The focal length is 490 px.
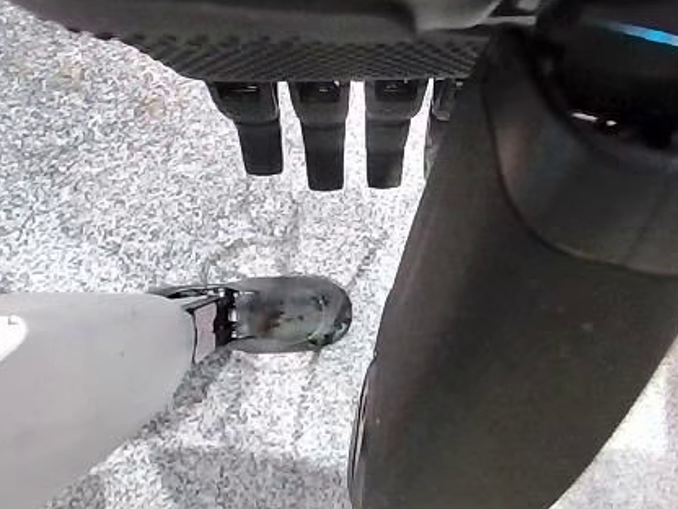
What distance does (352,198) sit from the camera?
1.615 ft

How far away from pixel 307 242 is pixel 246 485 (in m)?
0.227

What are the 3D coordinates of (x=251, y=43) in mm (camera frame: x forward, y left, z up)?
(77, 14, 34)

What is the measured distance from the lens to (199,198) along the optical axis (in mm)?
483

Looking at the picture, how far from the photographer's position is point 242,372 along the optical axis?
1.551 feet

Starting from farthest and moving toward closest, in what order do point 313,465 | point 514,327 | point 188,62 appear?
point 313,465 → point 188,62 → point 514,327

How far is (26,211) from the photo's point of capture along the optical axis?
0.471m

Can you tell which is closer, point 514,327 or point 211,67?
point 514,327

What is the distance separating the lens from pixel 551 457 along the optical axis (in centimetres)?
7.6

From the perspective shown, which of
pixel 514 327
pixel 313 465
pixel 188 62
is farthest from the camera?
pixel 313 465

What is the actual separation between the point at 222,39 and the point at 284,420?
1.453 feet

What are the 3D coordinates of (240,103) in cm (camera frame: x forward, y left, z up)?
(13.4, 2.8, 4.2)

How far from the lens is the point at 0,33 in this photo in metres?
0.494

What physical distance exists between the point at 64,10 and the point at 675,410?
23.23 inches

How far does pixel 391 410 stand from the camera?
0.273 feet

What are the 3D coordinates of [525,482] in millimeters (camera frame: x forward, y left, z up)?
(81, -30, -37)

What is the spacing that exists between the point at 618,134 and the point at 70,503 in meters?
0.529

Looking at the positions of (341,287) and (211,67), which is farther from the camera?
(341,287)

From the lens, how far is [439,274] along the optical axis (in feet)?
0.220

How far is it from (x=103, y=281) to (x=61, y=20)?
449mm

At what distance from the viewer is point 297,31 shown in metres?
0.061

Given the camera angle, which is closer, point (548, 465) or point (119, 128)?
point (548, 465)
